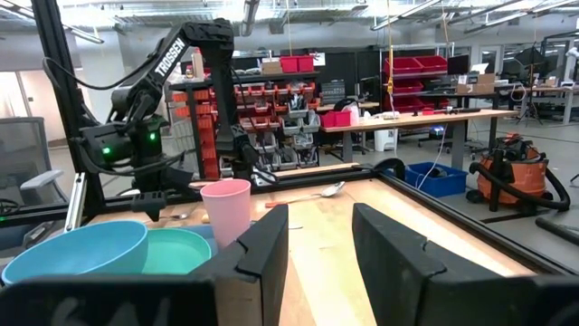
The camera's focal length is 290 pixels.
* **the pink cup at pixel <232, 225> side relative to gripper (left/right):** Left
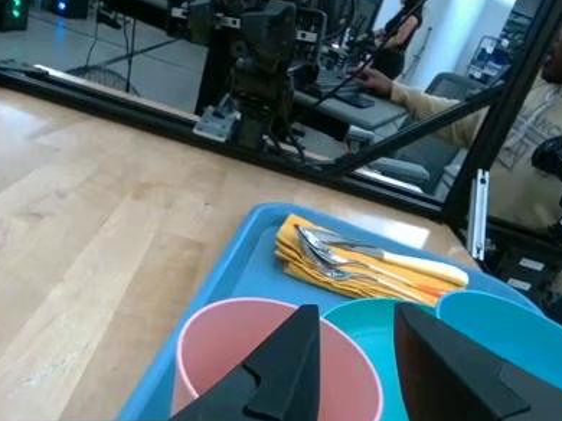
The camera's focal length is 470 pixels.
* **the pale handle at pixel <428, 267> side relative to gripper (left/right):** Right
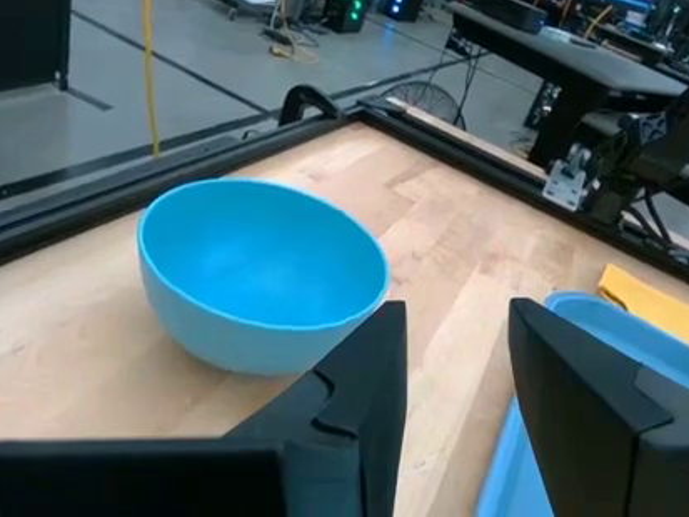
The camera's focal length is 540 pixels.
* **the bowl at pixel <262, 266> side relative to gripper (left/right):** Left
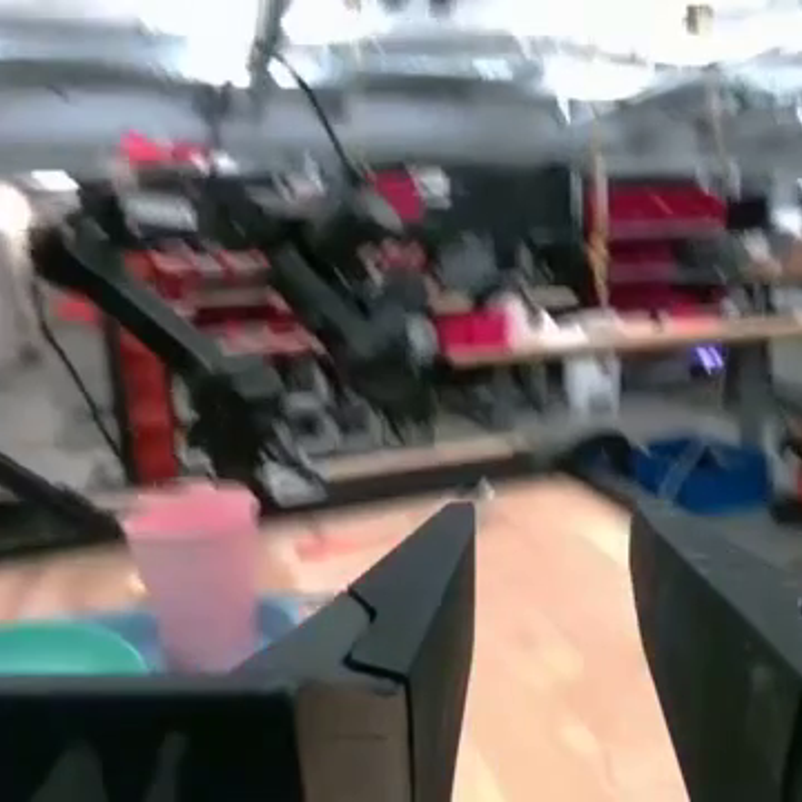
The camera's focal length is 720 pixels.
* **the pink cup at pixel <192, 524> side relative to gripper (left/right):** Left
